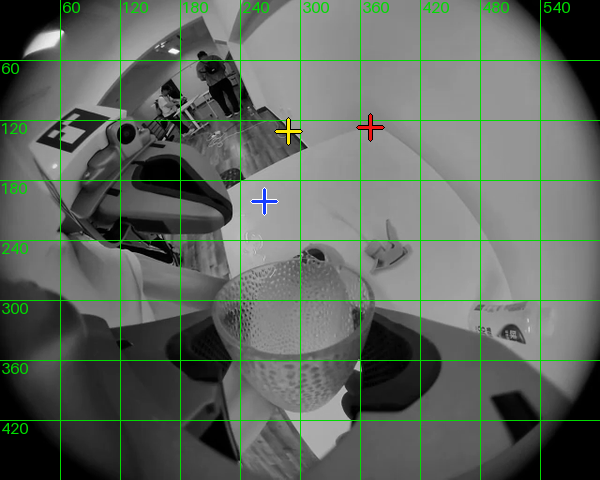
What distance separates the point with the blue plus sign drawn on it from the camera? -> Approximately 1.2 ft
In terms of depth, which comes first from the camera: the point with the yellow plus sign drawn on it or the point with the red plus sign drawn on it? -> The point with the red plus sign drawn on it
